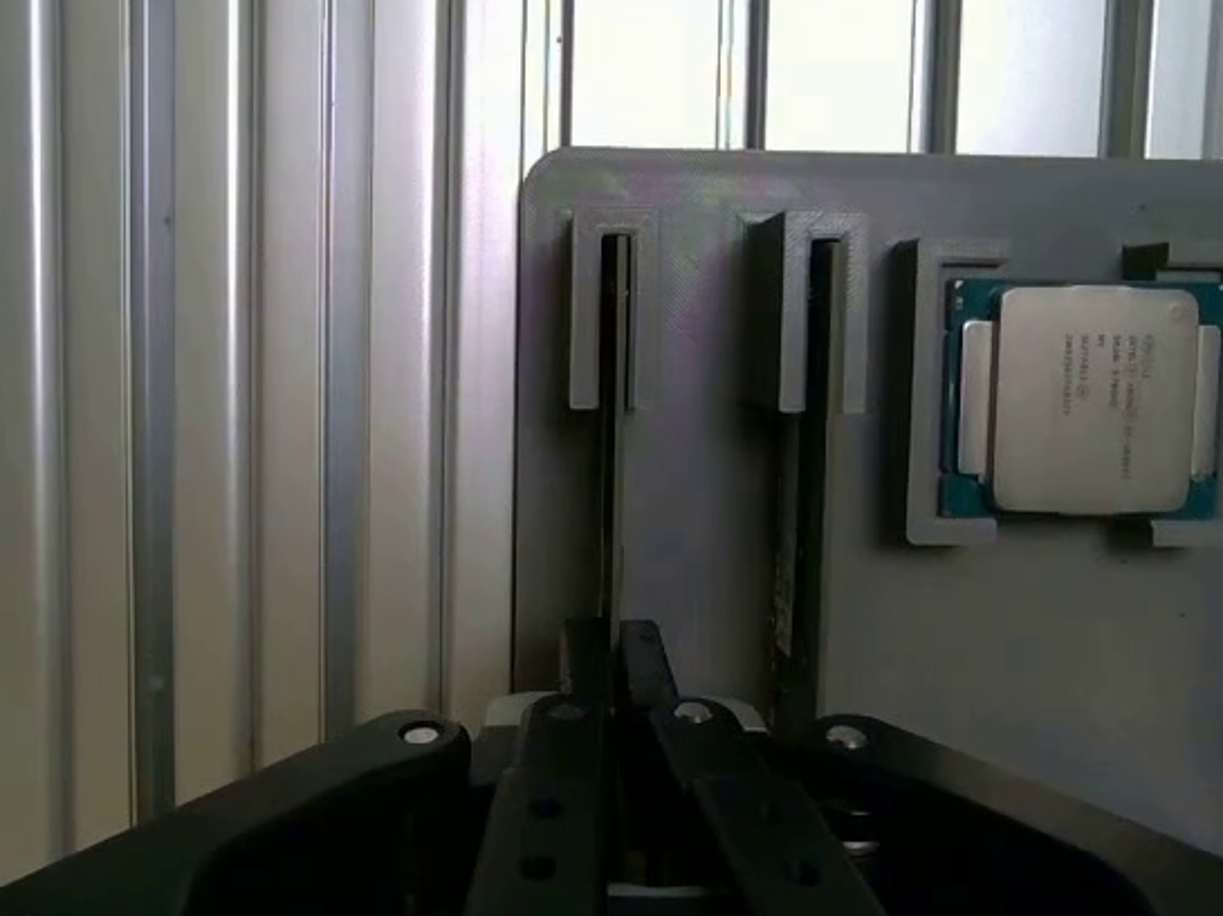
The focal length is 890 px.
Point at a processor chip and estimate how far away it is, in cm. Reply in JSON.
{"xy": [1093, 382], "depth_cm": 16.0}
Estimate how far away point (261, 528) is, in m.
0.183
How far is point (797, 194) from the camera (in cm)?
17.3
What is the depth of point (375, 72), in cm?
18.0
